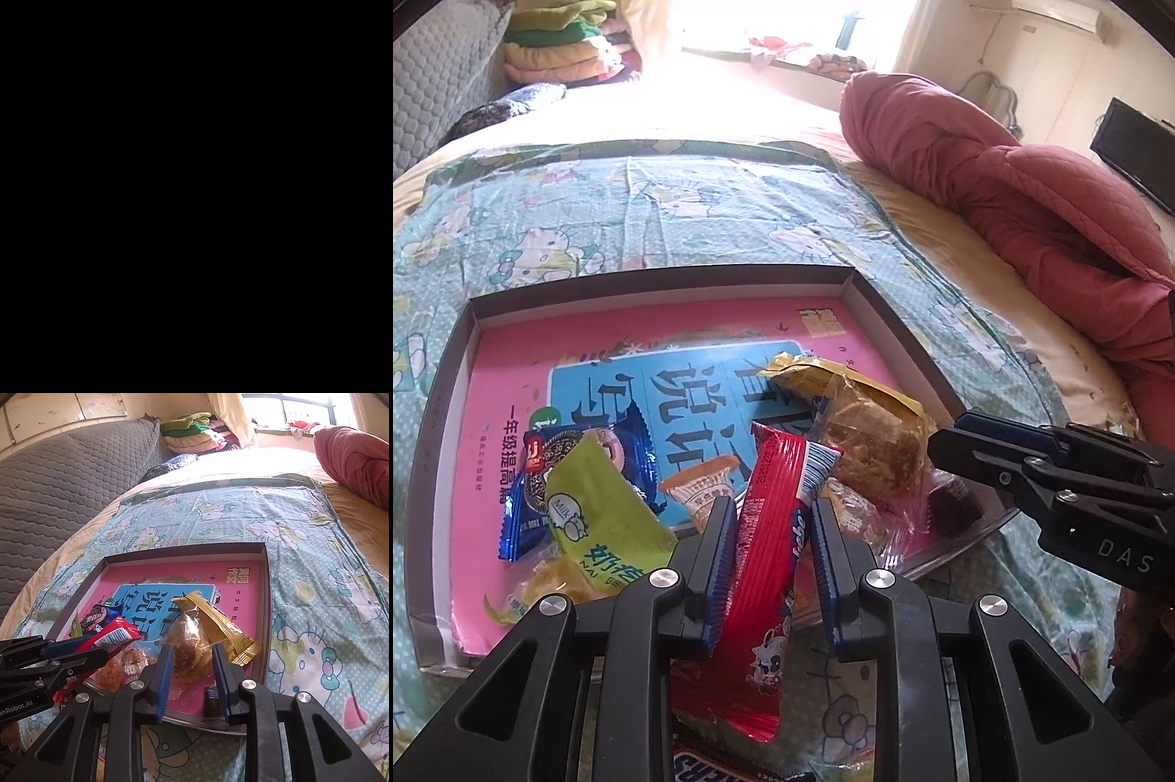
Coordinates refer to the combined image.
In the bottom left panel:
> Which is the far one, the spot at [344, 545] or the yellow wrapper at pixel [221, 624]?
spot at [344, 545]
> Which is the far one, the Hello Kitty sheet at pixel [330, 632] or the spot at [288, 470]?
spot at [288, 470]
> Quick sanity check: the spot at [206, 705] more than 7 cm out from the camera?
yes
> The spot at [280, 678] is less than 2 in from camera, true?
no
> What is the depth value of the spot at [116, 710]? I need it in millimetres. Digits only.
57
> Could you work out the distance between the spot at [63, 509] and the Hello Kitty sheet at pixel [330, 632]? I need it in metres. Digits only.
0.934
